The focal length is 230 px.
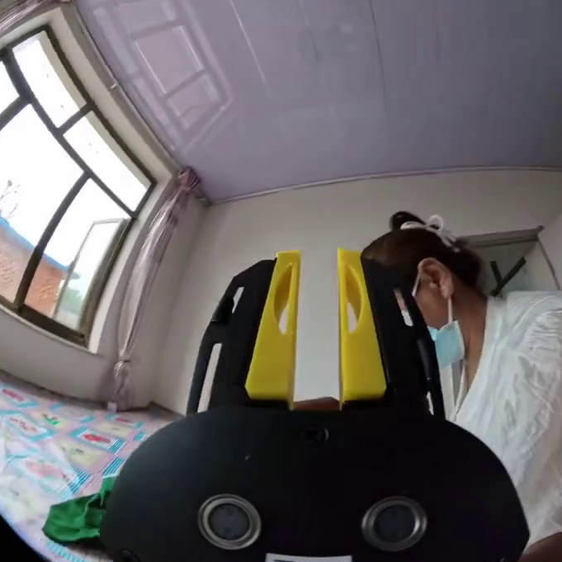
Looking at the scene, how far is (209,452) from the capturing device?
48 mm

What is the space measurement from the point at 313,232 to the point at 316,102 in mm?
1165

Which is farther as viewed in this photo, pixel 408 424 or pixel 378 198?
pixel 378 198

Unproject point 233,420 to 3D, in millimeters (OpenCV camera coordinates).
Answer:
(-13, 36, 55)

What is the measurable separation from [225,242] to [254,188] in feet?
2.405

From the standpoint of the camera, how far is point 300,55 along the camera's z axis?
117.5 cm

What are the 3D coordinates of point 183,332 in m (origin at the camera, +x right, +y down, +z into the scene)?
(-0.995, 0.533, 2.272)

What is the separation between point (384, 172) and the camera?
2.077 metres

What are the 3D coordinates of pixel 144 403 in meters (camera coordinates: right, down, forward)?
(-1.305, 1.155, 1.861)

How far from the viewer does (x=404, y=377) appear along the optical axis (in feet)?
0.209

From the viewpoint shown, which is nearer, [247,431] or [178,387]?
[247,431]

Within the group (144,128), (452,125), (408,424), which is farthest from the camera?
(144,128)

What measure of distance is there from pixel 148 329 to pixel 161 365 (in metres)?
0.400

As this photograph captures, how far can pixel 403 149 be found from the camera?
5.777ft

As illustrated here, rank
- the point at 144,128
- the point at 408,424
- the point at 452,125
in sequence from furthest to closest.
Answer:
the point at 144,128
the point at 452,125
the point at 408,424

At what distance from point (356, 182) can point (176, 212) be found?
1.925m

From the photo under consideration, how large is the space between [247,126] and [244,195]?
3.284 ft

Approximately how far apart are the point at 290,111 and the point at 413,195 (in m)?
1.357

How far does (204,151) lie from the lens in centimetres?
215.8

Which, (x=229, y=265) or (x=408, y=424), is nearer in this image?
(x=408, y=424)

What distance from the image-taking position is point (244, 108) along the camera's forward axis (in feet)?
5.453

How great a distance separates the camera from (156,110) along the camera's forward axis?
1672 mm

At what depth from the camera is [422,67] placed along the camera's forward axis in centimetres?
100.6
